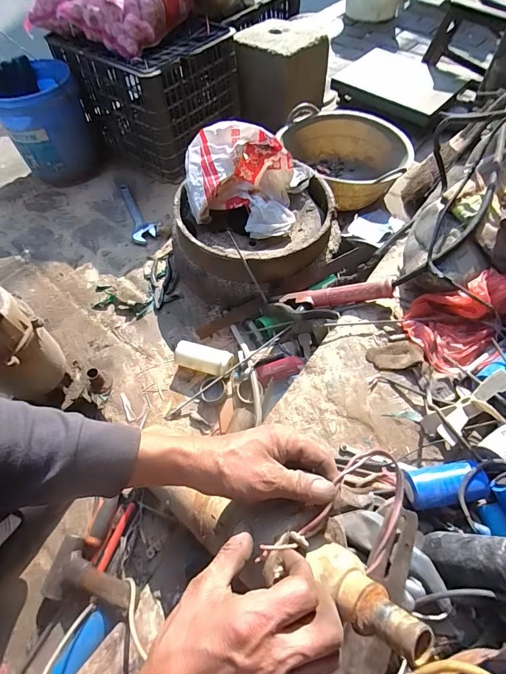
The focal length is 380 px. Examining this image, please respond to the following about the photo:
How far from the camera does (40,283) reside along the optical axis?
40.53 inches

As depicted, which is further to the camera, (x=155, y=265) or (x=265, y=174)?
(x=155, y=265)

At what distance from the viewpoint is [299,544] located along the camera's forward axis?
0.320 m

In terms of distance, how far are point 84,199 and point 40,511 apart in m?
0.965

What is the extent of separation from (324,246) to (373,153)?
56.1 centimetres

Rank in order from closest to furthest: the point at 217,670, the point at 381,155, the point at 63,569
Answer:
the point at 217,670 < the point at 63,569 < the point at 381,155

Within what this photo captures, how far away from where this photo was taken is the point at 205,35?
3.627 feet

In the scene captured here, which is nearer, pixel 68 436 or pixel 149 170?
pixel 68 436

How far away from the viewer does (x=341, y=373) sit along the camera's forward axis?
0.654m

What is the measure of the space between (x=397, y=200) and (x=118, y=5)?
3.177 feet

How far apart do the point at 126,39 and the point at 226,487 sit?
1.268 m

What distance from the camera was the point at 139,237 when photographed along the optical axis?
3.601ft

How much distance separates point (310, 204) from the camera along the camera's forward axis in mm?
970

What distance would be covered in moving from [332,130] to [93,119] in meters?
0.885

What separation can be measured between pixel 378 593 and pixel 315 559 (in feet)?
0.178

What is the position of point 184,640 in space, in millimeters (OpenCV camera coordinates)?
(-46, 202, 250)

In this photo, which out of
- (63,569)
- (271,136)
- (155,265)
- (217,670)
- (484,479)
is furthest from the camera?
(155,265)

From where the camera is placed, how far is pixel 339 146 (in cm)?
125.4

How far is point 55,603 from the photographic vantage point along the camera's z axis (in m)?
0.615

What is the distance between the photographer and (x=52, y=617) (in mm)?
603

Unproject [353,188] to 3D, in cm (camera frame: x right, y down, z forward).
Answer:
(27.5, -40.8, 102.7)

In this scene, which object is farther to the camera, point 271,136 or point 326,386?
point 271,136

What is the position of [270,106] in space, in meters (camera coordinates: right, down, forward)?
(0.061, -0.809, 1.316)
